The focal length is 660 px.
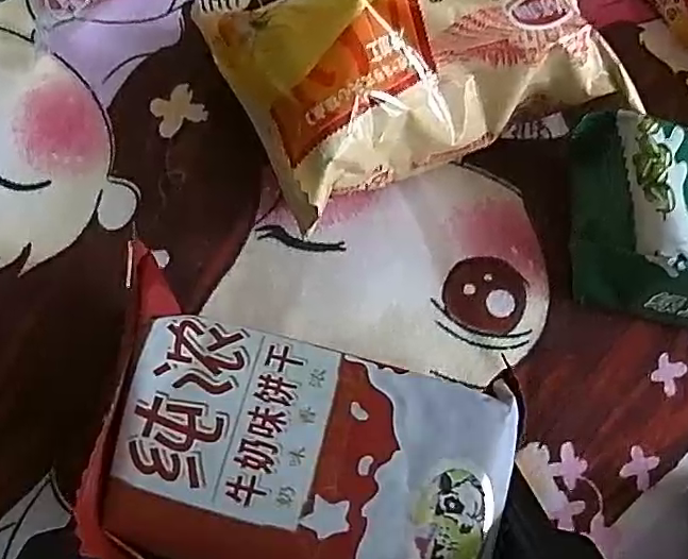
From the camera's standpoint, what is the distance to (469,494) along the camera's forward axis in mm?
97

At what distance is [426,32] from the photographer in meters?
0.13

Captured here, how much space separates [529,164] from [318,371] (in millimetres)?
85

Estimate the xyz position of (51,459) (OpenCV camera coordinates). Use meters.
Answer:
(-0.058, 0.036, 0.117)

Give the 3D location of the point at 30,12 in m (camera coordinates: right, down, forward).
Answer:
(-0.083, -0.073, 0.150)

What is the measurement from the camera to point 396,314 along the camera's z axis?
0.454 feet

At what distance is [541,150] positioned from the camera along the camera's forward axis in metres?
0.16

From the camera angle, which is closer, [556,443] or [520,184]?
[556,443]

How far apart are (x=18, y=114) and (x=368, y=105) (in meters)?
0.09

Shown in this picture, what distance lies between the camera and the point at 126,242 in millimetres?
137

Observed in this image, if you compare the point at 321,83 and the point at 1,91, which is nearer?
the point at 321,83

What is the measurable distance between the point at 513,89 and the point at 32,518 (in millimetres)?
135

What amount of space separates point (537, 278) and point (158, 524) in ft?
0.32

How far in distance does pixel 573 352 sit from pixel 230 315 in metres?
0.08

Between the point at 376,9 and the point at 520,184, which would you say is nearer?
the point at 376,9

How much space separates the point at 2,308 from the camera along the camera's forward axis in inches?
4.97

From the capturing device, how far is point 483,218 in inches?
5.88

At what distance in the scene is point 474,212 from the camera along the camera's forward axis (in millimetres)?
150

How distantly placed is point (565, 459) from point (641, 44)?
0.422 ft

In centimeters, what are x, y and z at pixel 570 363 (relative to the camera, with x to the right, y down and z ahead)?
(5.1, 1.8, 13.9)

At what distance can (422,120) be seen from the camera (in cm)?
13.3
